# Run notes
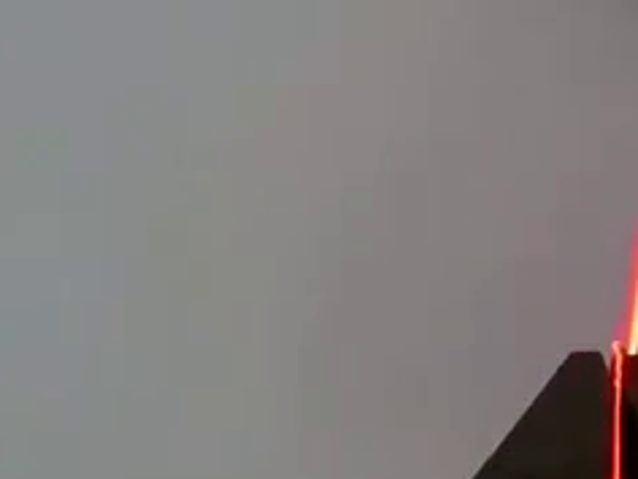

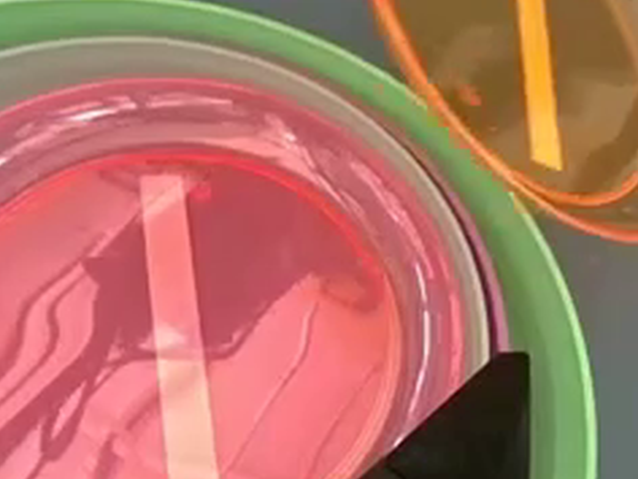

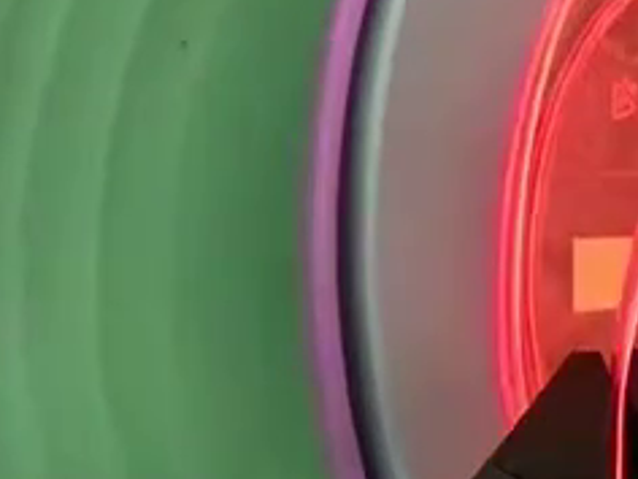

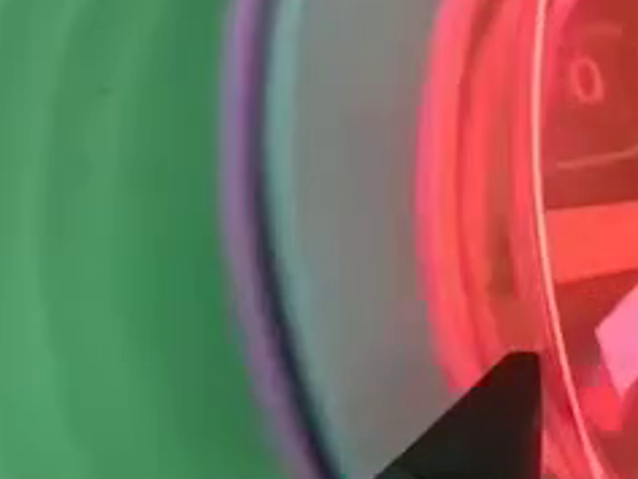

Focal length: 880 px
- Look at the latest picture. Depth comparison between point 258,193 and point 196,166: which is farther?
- Point 196,166 is more distant.
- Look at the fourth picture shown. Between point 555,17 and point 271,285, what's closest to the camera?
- I'd say point 271,285.
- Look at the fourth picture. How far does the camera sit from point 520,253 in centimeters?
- The camera is 13.1cm from point 520,253.
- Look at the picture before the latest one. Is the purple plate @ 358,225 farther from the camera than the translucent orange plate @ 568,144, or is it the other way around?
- My answer is the translucent orange plate.
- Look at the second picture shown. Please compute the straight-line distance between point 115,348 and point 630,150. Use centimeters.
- Roughly 16.2cm in a straight line.
